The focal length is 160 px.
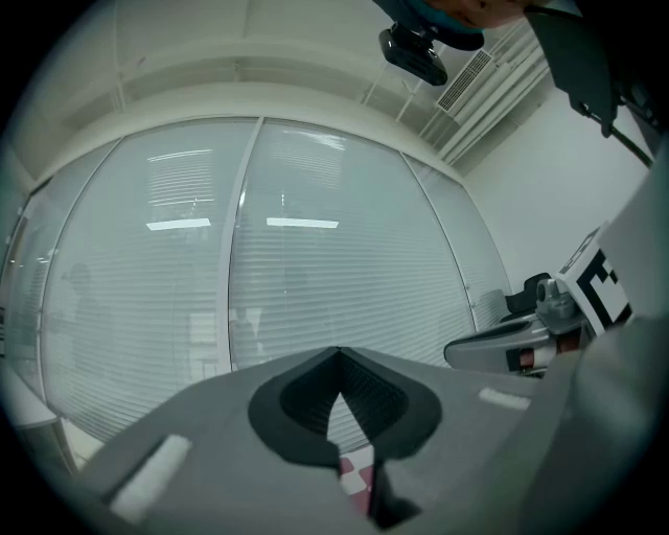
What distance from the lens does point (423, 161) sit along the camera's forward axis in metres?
1.166

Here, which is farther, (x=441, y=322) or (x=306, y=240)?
(x=441, y=322)

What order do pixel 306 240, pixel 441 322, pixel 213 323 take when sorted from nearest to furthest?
pixel 213 323, pixel 306 240, pixel 441 322

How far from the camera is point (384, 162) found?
2.889 ft

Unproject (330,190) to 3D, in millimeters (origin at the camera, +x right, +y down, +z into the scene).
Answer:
(-20, -326, 618)

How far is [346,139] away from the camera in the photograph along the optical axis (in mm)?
848

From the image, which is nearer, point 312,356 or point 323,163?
point 312,356

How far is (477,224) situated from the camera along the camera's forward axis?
45.18 inches

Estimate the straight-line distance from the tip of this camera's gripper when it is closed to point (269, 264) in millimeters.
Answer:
382

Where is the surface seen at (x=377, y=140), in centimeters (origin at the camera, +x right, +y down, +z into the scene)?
(31.8, -96.8, 97.5)

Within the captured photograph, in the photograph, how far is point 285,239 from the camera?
476 mm

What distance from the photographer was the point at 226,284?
0.361m

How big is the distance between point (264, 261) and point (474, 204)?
211.0 cm

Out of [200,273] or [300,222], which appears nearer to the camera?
[200,273]

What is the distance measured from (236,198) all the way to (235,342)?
448mm

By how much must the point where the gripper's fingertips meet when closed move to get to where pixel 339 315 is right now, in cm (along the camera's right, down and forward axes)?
(0.3, 8.3, 33.9)

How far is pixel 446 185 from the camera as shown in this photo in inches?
46.57

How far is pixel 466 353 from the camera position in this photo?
4.38 inches

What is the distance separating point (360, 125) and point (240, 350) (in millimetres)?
1565

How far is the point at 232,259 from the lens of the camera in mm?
396

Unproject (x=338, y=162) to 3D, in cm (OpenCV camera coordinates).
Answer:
(1.3, -54.2, 71.5)

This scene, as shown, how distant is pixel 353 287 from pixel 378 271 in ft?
0.407

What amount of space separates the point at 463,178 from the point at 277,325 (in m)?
2.570

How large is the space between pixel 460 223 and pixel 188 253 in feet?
4.979

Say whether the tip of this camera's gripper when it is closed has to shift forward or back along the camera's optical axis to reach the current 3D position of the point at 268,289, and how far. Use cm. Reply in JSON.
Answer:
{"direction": "forward", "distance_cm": 29.6}

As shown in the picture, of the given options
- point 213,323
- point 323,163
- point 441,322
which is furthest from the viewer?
point 323,163

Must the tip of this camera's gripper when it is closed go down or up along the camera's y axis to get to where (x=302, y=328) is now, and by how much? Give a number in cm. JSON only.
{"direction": "down", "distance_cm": 10.8}
